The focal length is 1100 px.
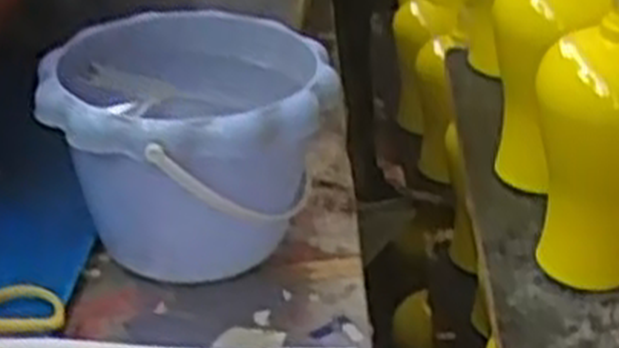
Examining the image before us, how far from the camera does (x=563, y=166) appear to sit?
0.739 meters

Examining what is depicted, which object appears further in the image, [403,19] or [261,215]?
[403,19]

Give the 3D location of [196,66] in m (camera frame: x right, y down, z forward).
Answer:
(-0.068, -0.066, 0.679)

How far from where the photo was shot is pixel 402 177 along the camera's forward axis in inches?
55.28

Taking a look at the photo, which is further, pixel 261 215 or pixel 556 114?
pixel 556 114

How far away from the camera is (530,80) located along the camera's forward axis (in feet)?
2.607

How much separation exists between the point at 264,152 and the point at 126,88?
0.149 metres

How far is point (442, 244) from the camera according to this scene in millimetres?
1310

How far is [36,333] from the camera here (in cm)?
56.2

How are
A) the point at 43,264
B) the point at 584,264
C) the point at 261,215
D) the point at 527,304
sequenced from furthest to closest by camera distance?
the point at 584,264 → the point at 527,304 → the point at 43,264 → the point at 261,215

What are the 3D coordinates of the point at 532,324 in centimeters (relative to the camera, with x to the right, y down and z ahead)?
(14.7, 9.9, 71.8)

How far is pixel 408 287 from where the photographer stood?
4.225 ft

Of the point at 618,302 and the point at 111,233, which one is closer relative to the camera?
the point at 111,233

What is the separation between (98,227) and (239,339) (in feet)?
0.363

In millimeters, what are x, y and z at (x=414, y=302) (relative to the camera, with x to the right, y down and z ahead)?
(121, 148, 1264)

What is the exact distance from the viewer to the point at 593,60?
0.680m

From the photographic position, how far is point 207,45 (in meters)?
0.673

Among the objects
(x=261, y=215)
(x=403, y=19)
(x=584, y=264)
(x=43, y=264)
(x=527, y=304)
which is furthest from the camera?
(x=403, y=19)

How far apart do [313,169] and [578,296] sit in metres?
0.202

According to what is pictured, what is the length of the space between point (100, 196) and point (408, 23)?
932 millimetres

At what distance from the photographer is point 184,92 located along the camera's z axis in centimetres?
68.8

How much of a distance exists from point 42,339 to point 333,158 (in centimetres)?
25.8

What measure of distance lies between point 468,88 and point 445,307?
354 mm
